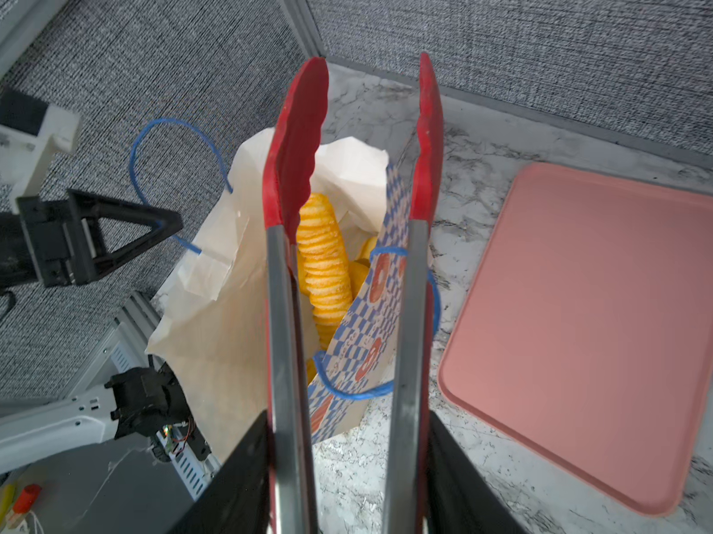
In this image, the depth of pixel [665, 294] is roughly 39.3 centimetres.
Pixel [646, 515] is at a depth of 33.5 centimetres.
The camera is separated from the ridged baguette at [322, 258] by 35.4 centimetres.
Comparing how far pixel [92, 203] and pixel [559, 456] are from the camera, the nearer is pixel [92, 203].
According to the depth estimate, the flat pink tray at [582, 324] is 41.2 centimetres from the camera.
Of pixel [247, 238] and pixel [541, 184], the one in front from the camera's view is pixel [247, 238].
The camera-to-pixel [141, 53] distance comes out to 52.5 centimetres.
